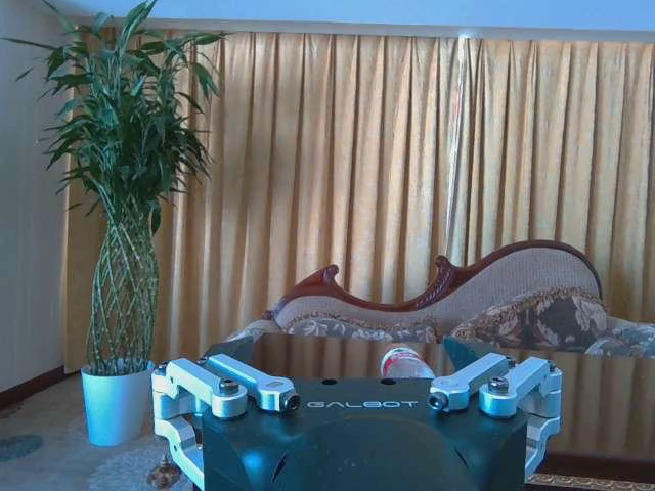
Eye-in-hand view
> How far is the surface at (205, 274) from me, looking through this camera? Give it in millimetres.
Estimated at 2593 millimetres.
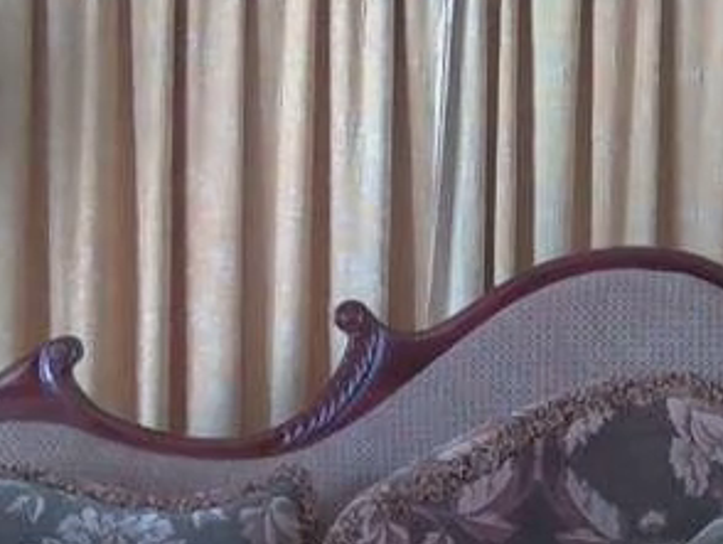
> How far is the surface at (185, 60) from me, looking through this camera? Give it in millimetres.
Estimated at 2357 millimetres.
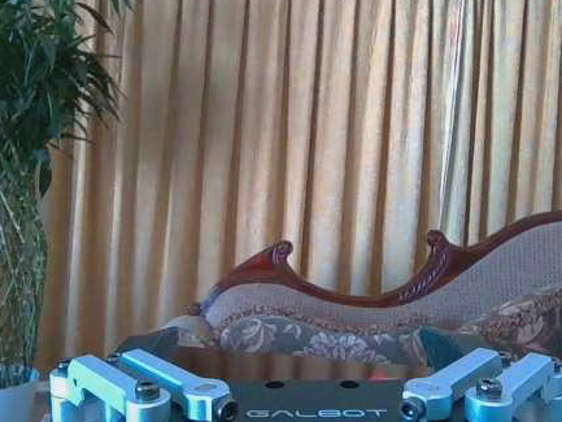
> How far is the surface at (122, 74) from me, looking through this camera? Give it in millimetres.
Estimated at 2444 millimetres.
